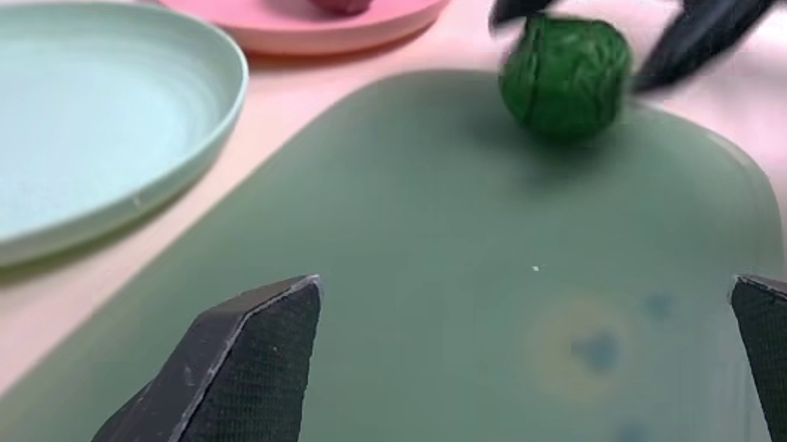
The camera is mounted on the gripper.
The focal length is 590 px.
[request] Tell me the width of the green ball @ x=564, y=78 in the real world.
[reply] Approximately 0.051 m.
